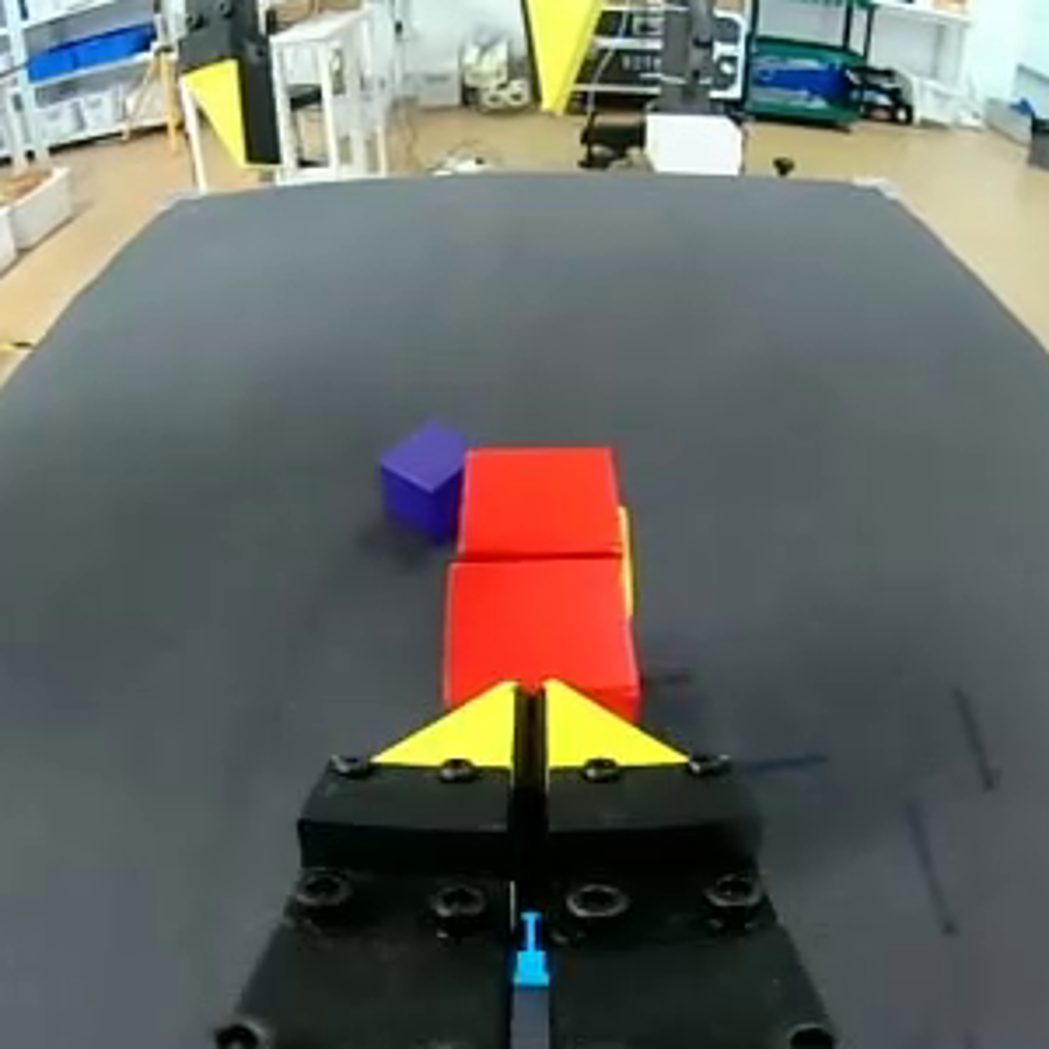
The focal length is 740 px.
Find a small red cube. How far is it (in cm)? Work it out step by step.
Position in the image: (540, 620)
Edges: (445, 641), (631, 641)
Apparent span = 631 − 445 = 186 px
Physical span ≈ 3.1 cm
Distance from the camera = focal length × physical span ÷ apparent span = 740 × 3.1 ÷ 186 = 12.3 cm
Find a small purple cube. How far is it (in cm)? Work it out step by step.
Position in the image: (421, 473)
Edges: (416, 529), (428, 425)
Apparent span = √((428 − 416)² + (529 − 425)²) = 105 px
Physical span ≈ 4.2 cm
Distance from the camera = focal length × physical span ÷ apparent span = 740 × 4.2 ÷ 105 = 29.6 cm
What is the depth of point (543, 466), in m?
0.15
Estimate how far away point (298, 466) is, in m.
0.33
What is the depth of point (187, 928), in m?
0.16
